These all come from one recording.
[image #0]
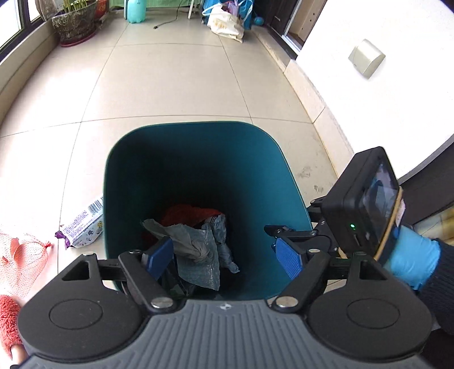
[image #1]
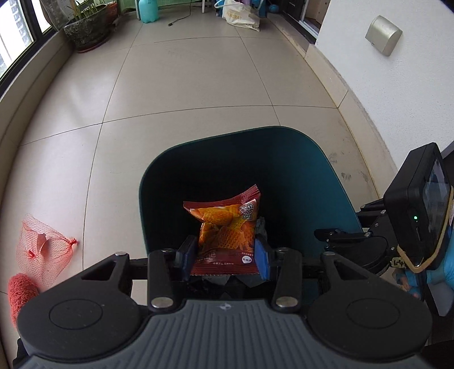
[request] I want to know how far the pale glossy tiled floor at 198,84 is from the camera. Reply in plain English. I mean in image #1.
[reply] It's about 67.5 cm away.
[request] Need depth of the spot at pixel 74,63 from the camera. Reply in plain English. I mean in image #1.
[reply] Approximately 77.8 cm.
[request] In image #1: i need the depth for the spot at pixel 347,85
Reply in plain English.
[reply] Its depth is about 59.1 cm.
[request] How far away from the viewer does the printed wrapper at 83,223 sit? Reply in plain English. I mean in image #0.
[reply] Close to 36.7 cm.
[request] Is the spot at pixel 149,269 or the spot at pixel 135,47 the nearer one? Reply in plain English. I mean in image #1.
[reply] That would be the spot at pixel 149,269.
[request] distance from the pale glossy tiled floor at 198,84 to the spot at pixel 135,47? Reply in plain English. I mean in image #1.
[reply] It's about 51.7 cm.
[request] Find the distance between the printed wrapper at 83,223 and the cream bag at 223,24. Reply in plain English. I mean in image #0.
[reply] Close to 116.4 cm.
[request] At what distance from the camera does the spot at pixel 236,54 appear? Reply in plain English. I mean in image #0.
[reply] Depth: 91.3 cm.
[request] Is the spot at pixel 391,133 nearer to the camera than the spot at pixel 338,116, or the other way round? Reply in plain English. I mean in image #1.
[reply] The nearer one is the spot at pixel 391,133.
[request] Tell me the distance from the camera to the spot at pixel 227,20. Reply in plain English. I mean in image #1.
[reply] 94.6 cm, roughly.
